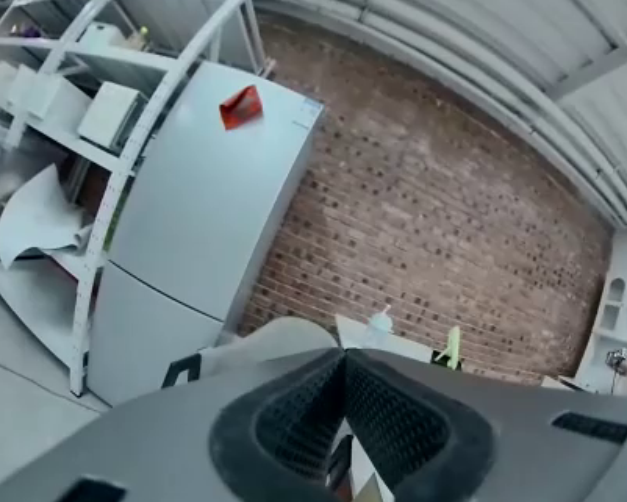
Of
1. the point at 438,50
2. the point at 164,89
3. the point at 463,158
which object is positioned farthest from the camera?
the point at 463,158

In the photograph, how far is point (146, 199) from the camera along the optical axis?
757 millimetres

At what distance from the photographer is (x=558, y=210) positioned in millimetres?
1449

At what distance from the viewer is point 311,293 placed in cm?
141.5

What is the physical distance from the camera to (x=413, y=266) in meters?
1.427

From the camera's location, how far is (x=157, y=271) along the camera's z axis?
0.772m

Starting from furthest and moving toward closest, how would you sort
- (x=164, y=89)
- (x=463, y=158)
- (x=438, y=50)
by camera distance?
1. (x=463, y=158)
2. (x=438, y=50)
3. (x=164, y=89)

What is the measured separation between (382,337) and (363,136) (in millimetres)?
1180

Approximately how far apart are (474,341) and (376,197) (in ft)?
4.232

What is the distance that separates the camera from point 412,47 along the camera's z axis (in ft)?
3.803

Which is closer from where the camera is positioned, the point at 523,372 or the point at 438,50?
the point at 438,50

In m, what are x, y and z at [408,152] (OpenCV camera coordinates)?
(0.618, -0.647, 1.393)

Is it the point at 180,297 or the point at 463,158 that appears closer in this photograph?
the point at 180,297

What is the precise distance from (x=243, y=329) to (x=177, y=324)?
66.4 cm

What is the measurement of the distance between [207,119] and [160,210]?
358 millimetres

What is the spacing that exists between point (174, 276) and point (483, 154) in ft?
6.622

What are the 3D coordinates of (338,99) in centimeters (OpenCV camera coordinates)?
(14.5, -99.0, 136.4)

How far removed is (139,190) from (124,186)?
0.325ft

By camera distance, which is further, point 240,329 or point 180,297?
point 240,329

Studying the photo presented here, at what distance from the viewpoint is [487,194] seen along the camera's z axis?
4.662 ft

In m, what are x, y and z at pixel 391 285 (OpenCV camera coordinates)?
(0.486, 0.221, 1.428)

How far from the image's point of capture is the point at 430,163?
1399 mm

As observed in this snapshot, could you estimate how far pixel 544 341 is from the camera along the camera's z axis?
1.495m
